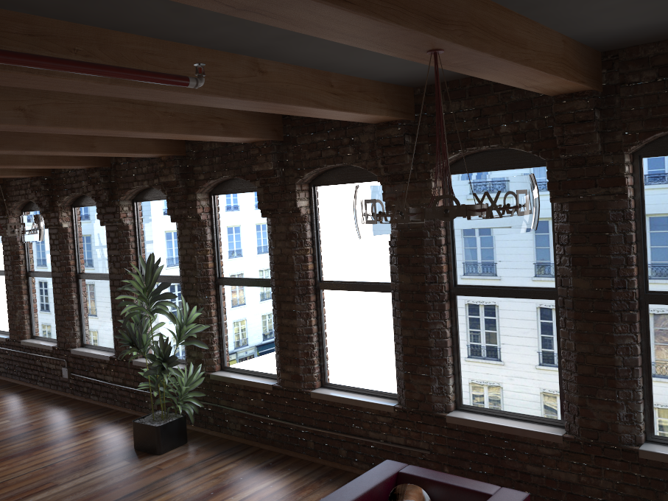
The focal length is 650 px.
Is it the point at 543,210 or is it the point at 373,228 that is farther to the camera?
the point at 543,210

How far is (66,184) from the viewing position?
875cm

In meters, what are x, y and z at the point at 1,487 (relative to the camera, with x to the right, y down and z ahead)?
(-3.15, 2.24, 6.19)

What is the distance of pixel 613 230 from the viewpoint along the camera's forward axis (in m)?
4.52

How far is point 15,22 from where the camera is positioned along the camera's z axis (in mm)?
2750

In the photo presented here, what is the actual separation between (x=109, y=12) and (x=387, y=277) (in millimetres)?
3662

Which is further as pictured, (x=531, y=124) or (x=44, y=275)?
(x=44, y=275)

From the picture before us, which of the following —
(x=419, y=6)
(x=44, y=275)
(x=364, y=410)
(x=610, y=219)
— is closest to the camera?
(x=419, y=6)

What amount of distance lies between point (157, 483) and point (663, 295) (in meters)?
4.58

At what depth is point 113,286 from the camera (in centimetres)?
832

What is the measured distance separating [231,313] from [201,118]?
254cm

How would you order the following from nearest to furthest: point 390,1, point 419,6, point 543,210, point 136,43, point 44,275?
point 390,1 < point 419,6 < point 136,43 < point 543,210 < point 44,275

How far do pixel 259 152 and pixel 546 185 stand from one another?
2.66 m

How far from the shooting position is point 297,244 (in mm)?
6345

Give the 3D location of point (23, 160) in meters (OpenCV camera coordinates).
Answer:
(-3.48, -1.01, 7.19)

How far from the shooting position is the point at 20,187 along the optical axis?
9.55m

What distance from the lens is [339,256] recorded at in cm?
625

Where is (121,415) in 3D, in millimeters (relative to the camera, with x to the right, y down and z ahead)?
(-2663, 2073, 8200)

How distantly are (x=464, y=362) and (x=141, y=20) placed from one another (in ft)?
12.4

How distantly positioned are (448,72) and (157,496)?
4355 mm

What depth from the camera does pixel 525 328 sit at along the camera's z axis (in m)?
5.15

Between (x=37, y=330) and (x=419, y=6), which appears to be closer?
(x=419, y=6)

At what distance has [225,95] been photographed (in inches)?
146
